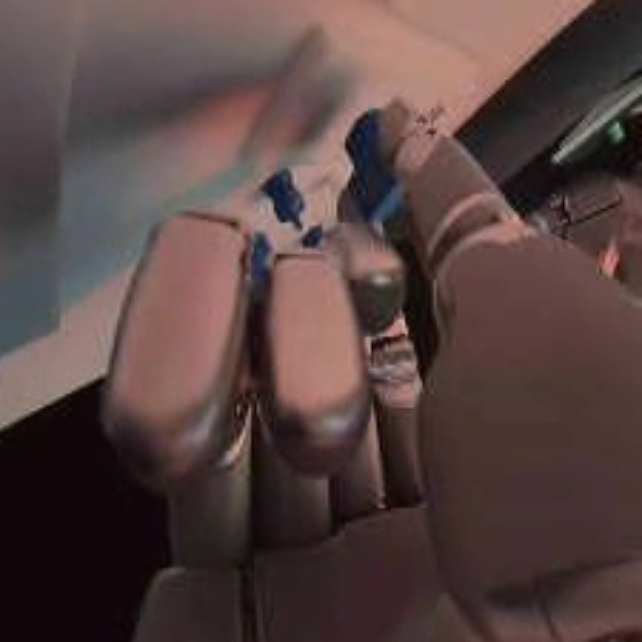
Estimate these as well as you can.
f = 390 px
Prompt: hey which is further back, the spot at 557,35 or the spot at 152,218
Tell me briefly.
Response: The spot at 557,35, I'd say.

Prompt: I'm wondering how far the spot at 107,286 is from the spot at 152,218. Answer in a sentence.
Response: It's about 3.8 cm.

Prompt: What's the depth of the spot at 109,146 in this frame? Tell me briefly.
Response: Approximately 9.4 cm.

Prompt: Say the depth of the spot at 292,172. Tell me briefly.
Response: Close to 17.3 cm.

Prompt: Looking at this photo, what's the depth of the spot at 107,286? Answer in a sentence.
Response: Its depth is about 15.5 cm.

